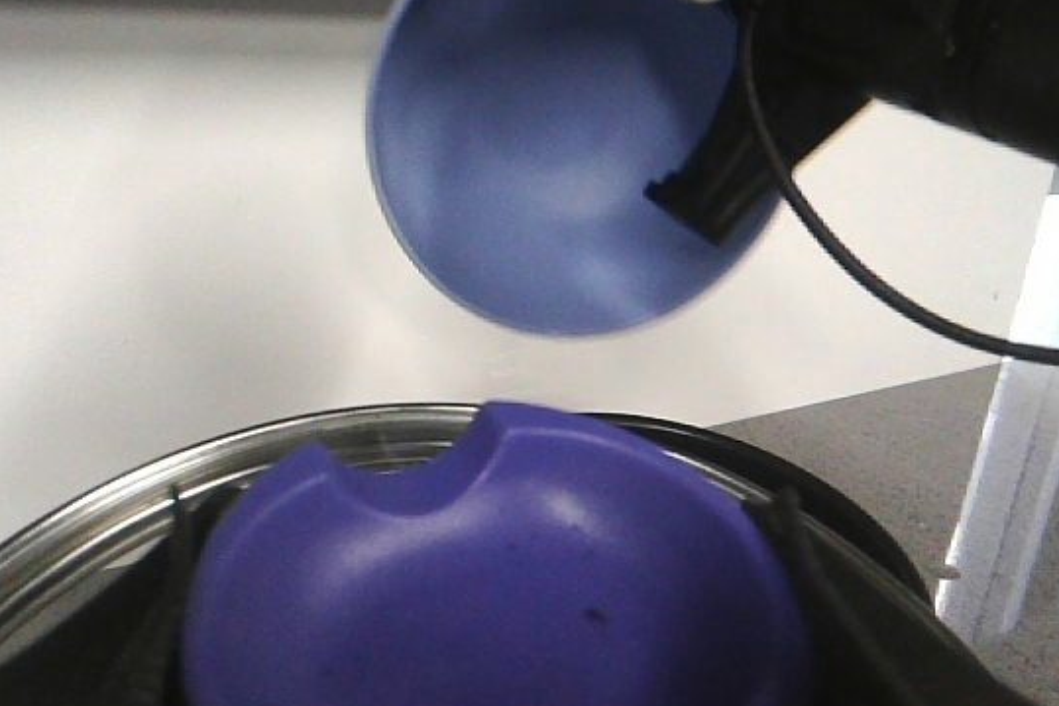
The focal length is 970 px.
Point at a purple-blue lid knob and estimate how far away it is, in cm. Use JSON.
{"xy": [541, 612], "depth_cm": 9.0}
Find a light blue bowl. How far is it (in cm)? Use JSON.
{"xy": [545, 85], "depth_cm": 33.4}
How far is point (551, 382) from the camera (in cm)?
60.4
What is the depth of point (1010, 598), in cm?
52.5
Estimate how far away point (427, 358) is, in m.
0.556
